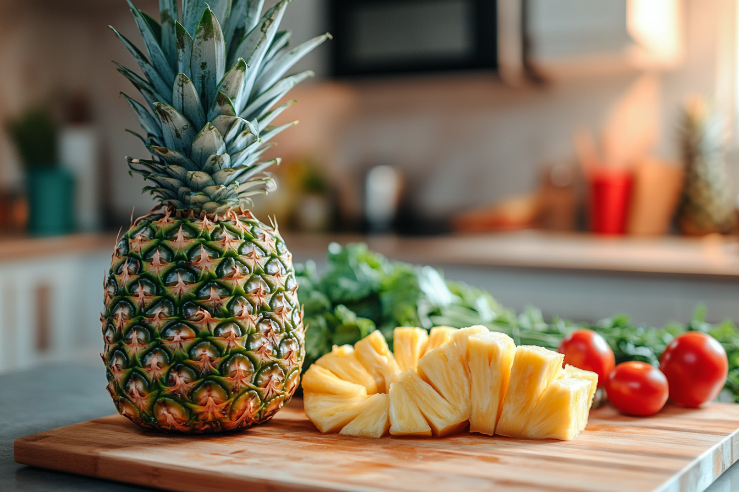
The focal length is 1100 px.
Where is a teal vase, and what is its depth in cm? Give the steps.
Pixel: (50, 201)
Endpoints: (49, 167), (51, 235)
Apparent size = √((51 − 49)² + (235 − 167)²) = 68 px
Real size ≈ 13.7 cm
Depth = focal length × real size / apparent size = 1100 × 13.7 / 68 = 221.6 cm
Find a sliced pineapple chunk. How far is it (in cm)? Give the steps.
Pixel: (489, 378)
Endpoints: (483, 433), (493, 331)
Apparent size = √((493 − 483)² + (433 − 331)²) = 102 px
Real size ≈ 7.4 cm
Depth = focal length × real size / apparent size = 1100 × 7.4 / 102 = 79.8 cm
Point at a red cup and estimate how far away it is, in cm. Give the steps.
Pixel: (610, 200)
Endpoints: (606, 234), (613, 169)
Apparent size = √((613 − 606)² + (234 − 169)²) = 65 px
Real size ≈ 11.2 cm
Depth = focal length × real size / apparent size = 1100 × 11.2 / 65 = 189.5 cm
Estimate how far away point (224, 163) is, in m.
0.794
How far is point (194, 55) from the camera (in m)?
0.780
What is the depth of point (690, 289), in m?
1.429
